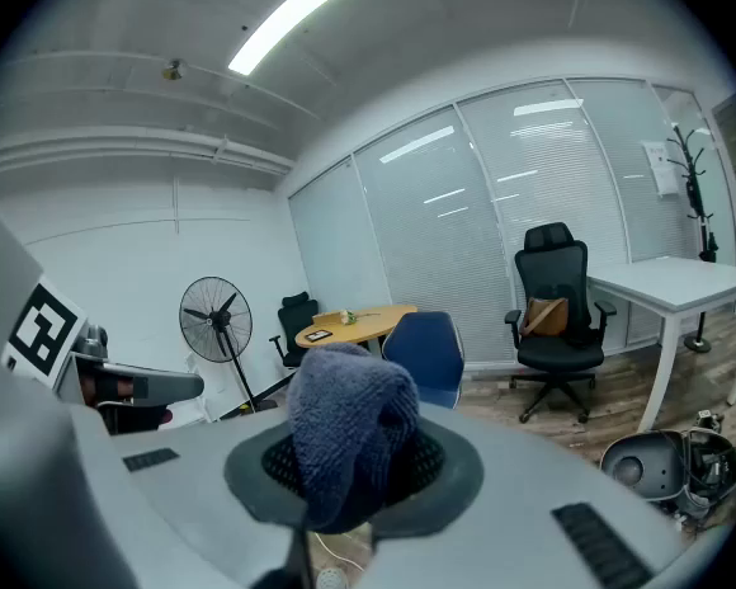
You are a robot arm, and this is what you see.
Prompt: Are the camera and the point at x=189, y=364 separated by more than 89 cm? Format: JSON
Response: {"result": true}

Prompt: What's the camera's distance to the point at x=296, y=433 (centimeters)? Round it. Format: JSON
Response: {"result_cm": 6}

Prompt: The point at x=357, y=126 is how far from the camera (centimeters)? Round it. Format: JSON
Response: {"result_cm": 162}

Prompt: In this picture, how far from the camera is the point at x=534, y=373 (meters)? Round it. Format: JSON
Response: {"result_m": 1.08}

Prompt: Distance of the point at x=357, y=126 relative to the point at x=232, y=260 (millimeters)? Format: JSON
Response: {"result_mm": 1960}

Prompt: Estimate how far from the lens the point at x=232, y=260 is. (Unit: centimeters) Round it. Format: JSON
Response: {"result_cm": 185}

